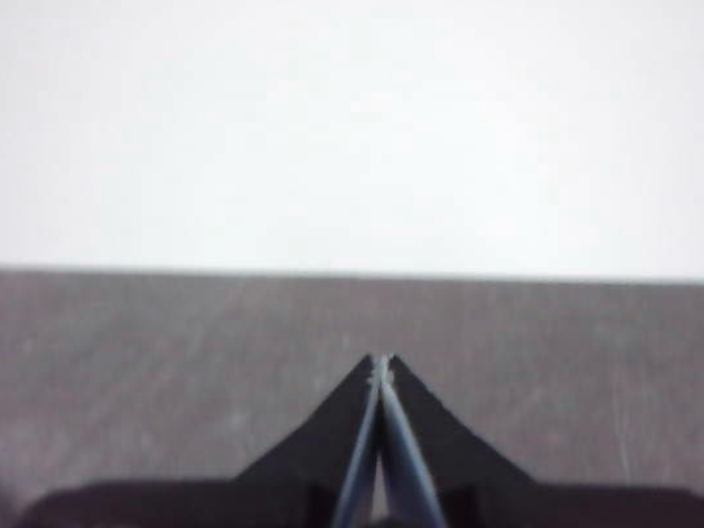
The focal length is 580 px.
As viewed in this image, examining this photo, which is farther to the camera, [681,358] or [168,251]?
[168,251]

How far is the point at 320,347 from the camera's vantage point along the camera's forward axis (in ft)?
2.121

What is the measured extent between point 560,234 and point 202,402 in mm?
496

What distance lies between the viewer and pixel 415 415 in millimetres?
99

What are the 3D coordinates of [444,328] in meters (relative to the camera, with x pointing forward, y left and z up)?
(0.679, -0.108, -0.075)

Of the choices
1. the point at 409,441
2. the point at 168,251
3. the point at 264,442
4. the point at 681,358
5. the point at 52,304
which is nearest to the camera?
the point at 409,441

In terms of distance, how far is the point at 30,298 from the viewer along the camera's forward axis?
78.1 cm

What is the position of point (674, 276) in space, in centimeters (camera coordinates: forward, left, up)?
(77.3, -43.4, -1.7)

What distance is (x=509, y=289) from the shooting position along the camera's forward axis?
77.0 centimetres

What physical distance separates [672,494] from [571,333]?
0.640 m

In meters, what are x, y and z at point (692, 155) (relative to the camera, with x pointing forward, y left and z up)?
(0.708, -0.421, 0.135)

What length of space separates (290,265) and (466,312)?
0.265 meters

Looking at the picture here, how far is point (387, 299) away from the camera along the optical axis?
0.750 meters

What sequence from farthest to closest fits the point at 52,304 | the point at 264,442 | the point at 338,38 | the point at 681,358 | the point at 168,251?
the point at 168,251
the point at 52,304
the point at 338,38
the point at 681,358
the point at 264,442

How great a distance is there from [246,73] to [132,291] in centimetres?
32.2

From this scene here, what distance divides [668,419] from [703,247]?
33.9 cm

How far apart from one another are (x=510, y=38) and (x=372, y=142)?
8.12 inches

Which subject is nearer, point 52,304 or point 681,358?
point 681,358

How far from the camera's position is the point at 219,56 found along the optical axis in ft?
2.406

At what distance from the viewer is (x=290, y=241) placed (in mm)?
821

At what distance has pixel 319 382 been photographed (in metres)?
0.585

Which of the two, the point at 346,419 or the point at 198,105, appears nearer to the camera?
the point at 346,419

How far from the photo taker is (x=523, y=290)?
2.523 ft
